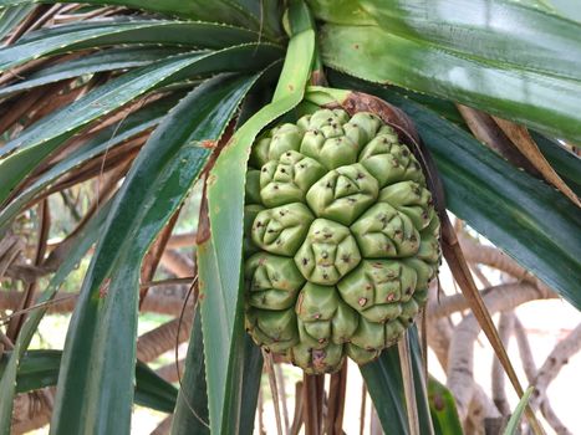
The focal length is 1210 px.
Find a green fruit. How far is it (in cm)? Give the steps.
Location: (336, 239)
Opposite edges: (329, 370), (341, 109)
Span in the image = √((341 - 329)² + (370 - 109)²) = 261 px
Physical span ≈ 19.0 cm
Distance = focal length · physical span / span in the image = 1210 · 19.0 / 261 = 88.1 cm
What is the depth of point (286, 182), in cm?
88.0
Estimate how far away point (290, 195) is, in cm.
87.9
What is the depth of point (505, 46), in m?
0.850
